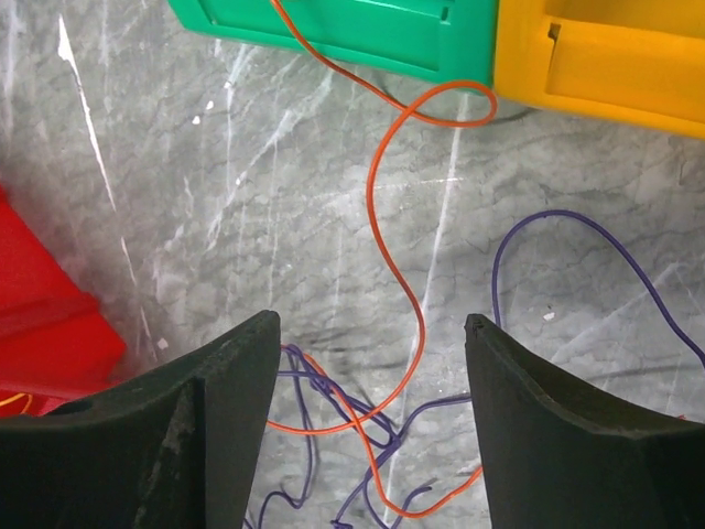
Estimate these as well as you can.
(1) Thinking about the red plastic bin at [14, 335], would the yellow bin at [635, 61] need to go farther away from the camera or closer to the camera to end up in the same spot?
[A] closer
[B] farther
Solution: [B] farther
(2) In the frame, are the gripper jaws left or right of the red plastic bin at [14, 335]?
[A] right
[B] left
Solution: [A] right
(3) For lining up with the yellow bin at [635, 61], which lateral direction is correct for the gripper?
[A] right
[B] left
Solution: [A] right
